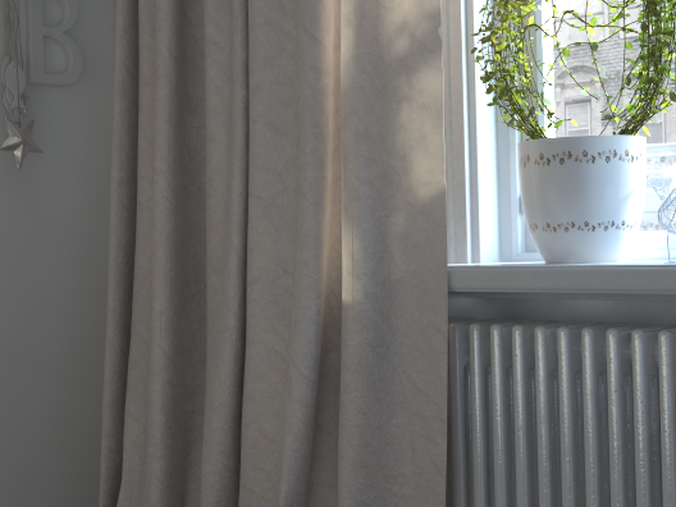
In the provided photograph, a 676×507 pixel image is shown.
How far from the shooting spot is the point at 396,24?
198 cm

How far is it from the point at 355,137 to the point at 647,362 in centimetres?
61

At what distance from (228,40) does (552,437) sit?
974 mm

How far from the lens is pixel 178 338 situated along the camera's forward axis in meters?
2.26

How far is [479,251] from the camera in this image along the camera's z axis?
213cm

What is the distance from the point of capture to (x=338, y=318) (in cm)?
208

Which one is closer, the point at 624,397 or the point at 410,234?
the point at 624,397

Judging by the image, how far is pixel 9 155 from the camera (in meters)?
2.54

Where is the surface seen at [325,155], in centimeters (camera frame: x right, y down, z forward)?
(-2, -17, 201)

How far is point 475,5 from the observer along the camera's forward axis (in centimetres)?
213

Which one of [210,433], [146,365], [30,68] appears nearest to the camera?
[210,433]

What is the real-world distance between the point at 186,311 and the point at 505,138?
0.72 meters

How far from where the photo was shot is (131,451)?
2.30 m

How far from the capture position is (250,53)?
2.14 metres

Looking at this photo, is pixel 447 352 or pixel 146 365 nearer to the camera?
pixel 447 352

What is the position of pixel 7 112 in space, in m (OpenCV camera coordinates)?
(-0.75, -0.32, 2.53)

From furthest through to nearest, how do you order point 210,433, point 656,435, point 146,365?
point 146,365, point 210,433, point 656,435

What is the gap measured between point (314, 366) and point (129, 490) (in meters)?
0.54

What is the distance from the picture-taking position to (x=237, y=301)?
2.15m

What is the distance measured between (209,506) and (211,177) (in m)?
0.64

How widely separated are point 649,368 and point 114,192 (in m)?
1.16

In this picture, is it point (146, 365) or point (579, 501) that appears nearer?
point (579, 501)

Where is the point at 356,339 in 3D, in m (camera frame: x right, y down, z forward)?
(0.03, 0.15, 1.98)
